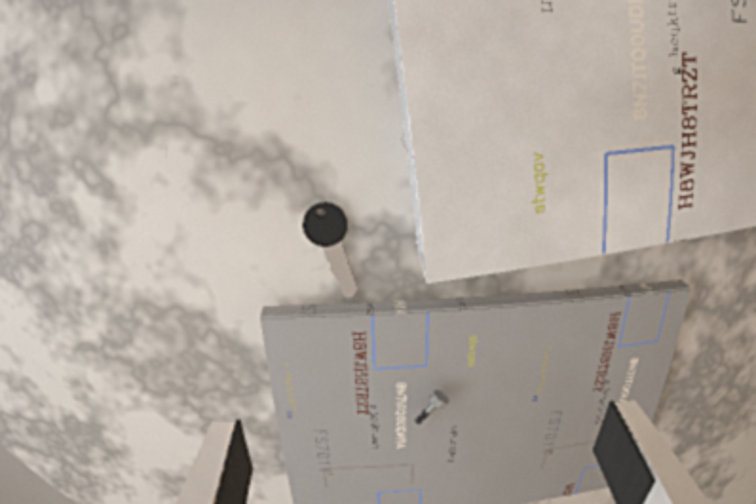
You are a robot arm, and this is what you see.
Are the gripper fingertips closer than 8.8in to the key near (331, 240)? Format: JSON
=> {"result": true}
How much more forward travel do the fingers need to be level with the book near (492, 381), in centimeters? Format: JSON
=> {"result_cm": 10.6}
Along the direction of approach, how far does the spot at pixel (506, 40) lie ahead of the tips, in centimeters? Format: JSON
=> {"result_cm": 9.7}
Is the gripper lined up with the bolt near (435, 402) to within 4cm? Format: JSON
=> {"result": false}
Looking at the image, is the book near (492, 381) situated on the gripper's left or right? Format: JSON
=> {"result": "right"}
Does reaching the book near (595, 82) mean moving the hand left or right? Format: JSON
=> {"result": "right"}
